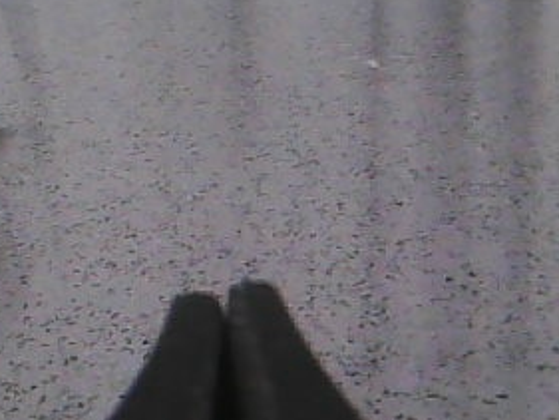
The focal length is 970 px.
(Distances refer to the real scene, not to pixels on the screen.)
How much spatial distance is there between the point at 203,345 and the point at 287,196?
0.258 meters

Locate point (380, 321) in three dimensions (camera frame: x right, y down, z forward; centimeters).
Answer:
(2.9, 3.1, 28.5)

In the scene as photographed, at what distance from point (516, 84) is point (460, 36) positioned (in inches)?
2.78

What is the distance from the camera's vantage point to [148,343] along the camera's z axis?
283 millimetres

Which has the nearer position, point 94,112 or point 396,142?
point 396,142

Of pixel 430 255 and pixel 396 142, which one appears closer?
pixel 430 255

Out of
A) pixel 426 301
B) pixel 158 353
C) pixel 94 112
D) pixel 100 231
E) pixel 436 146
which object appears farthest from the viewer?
pixel 94 112

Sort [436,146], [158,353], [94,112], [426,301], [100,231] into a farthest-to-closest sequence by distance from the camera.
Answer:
[94,112] → [436,146] → [100,231] → [426,301] → [158,353]

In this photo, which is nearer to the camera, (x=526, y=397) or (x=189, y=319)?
(x=189, y=319)

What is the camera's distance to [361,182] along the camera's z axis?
1.186 feet

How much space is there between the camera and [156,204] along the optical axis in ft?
1.174

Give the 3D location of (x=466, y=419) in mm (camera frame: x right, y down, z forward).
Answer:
(45, 50, 249)

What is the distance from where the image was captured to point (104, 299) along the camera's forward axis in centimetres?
30.5

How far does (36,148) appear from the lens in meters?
0.409

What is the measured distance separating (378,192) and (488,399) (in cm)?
11.4

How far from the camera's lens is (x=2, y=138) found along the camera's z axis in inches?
16.63

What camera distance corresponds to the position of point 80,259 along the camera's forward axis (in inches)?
12.83

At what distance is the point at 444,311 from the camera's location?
0.288m

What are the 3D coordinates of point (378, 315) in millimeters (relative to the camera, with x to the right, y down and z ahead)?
(28, 30, 288)

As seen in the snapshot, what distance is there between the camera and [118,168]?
38.6 centimetres

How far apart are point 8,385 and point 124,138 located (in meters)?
0.160

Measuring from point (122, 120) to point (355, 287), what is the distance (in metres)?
0.170

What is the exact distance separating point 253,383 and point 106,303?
21.7cm
